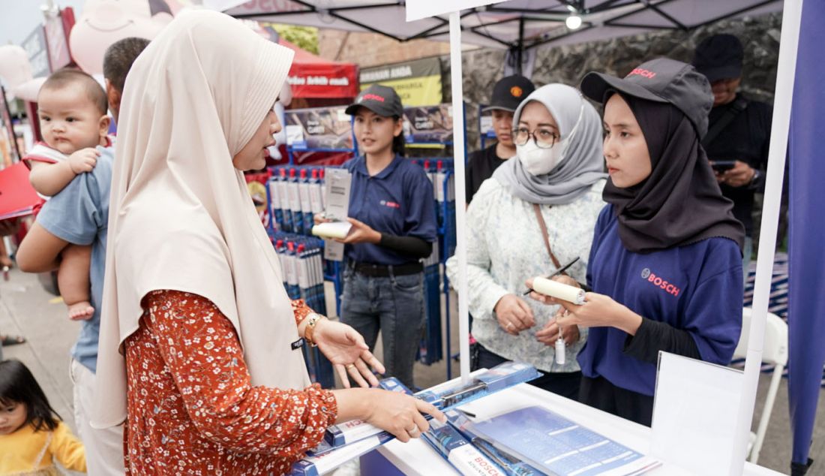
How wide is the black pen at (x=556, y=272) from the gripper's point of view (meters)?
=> 0.010 m
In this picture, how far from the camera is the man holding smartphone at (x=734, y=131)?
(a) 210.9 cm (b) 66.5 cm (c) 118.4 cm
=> (a)
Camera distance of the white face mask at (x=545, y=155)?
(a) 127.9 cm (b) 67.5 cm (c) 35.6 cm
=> (a)
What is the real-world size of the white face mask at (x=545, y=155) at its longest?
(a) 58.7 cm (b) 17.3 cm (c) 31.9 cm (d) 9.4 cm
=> (b)
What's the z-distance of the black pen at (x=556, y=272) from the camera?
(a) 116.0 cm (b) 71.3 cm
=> (a)
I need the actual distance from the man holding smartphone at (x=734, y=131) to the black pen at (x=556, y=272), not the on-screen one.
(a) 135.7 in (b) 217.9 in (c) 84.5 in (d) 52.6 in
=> (d)
